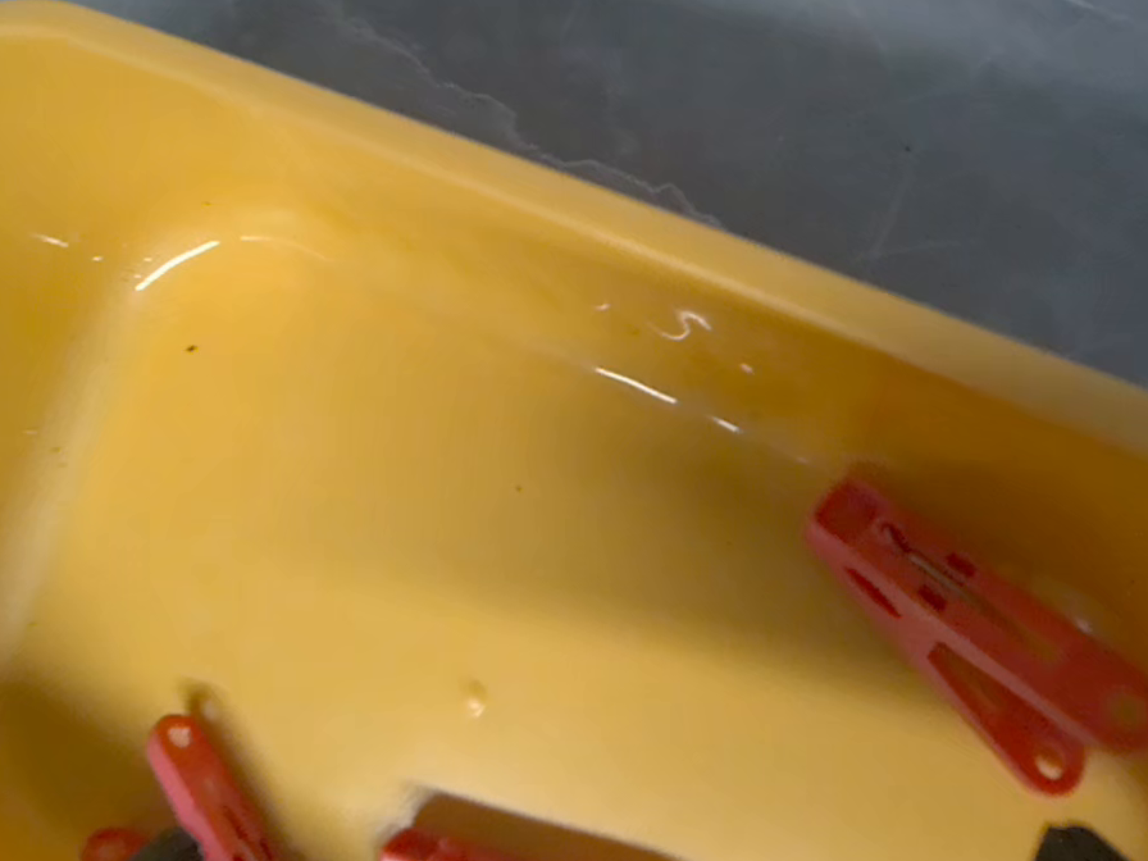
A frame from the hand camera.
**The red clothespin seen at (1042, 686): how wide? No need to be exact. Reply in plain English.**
The red clothespin seen at (1042, 686): about 20 mm.

